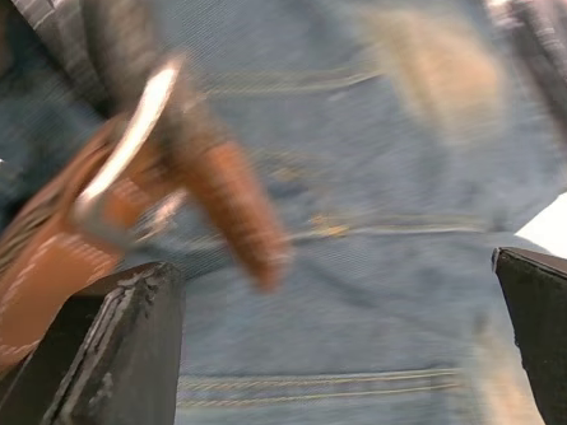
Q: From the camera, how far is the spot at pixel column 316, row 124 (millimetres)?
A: about 264 millimetres
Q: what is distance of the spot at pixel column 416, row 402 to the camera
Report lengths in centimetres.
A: about 23.5 centimetres
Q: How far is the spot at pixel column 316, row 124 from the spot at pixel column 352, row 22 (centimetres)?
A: about 8.6 centimetres
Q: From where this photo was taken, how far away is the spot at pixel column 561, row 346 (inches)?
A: about 3.1 inches
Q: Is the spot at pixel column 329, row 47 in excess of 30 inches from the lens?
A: no
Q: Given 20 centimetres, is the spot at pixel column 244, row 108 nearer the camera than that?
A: no
